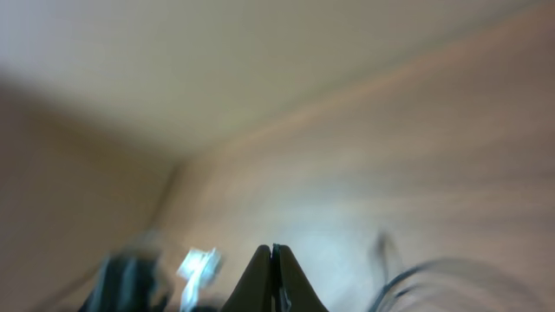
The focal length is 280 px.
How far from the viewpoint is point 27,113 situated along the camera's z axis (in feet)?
2.586

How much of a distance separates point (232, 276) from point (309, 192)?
0.686 ft

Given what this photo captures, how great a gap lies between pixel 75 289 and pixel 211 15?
0.826m

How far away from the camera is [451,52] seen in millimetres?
392

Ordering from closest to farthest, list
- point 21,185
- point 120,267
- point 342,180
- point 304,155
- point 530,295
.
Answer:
point 530,295
point 120,267
point 342,180
point 304,155
point 21,185

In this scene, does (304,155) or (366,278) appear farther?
(304,155)

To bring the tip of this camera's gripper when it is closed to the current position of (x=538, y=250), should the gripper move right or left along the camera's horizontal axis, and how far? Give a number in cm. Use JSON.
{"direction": "right", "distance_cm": 22.4}

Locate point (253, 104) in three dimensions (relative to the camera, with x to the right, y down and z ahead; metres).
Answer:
(-0.051, -0.123, 0.684)

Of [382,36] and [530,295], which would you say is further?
[382,36]

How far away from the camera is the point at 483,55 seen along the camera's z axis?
1.163 ft

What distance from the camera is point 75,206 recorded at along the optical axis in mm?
820

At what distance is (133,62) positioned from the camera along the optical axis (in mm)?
652

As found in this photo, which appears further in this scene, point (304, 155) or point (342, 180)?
point (304, 155)

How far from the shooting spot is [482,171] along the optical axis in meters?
0.295

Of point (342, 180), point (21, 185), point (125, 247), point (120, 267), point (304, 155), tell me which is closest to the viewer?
point (120, 267)

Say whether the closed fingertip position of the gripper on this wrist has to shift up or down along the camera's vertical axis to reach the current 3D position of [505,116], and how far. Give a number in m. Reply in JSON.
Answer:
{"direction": "up", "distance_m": 0.077}

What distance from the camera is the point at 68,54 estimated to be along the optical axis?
677mm

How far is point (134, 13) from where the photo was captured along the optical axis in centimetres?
52.5

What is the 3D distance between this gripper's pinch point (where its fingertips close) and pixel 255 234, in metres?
0.438

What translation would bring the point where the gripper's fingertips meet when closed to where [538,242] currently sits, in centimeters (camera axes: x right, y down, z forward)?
(22.6, 4.0, 14.5)

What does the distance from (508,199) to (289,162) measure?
13.38 inches

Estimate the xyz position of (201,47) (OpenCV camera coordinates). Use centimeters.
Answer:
(-14.8, -21.8, 56.6)

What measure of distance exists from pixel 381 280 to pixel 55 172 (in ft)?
2.972

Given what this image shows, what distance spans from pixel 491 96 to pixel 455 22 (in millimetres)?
151

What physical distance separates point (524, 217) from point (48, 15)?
2.768ft

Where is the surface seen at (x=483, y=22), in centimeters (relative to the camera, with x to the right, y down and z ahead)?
(28.3, -18.1, 37.7)

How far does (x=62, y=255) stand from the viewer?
30.71 inches
